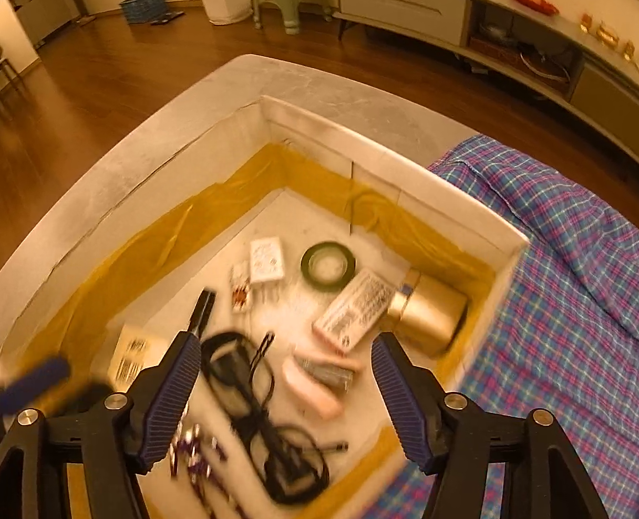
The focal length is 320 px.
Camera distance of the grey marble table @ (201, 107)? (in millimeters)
Approximately 434 millimetres.
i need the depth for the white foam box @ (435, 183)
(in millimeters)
Approximately 181 millimetres.
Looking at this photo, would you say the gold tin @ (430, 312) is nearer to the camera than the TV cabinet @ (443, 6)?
Yes.
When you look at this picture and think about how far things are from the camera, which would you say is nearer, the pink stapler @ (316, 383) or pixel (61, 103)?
The pink stapler @ (316, 383).
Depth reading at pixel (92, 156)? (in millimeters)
Approximately 1115 millimetres.
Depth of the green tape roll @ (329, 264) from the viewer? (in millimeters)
Approximately 293 millimetres.
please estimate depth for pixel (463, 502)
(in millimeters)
Approximately 45 millimetres.
